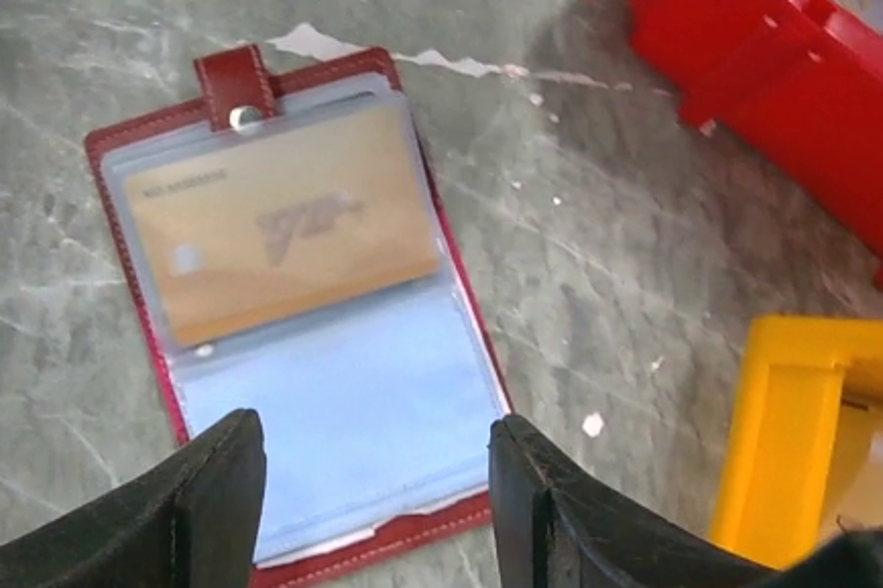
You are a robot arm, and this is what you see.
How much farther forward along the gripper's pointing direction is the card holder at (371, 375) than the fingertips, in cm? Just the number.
6.6

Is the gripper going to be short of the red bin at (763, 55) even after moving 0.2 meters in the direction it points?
no

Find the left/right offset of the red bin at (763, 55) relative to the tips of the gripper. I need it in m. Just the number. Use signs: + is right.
0.100

